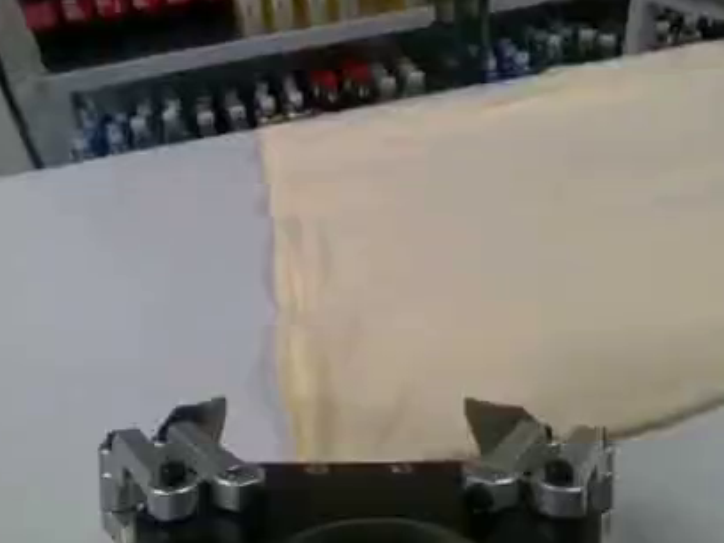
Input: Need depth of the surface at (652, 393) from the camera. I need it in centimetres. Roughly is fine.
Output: 27 cm.
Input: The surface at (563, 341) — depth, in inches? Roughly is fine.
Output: 12 in.
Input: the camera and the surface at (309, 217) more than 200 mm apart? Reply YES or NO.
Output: YES.
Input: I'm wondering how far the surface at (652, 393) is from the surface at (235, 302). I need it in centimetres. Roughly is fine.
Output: 23 cm.
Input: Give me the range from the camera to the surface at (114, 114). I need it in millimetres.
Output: 1396 mm.
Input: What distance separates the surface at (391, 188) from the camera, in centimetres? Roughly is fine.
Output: 46 cm.
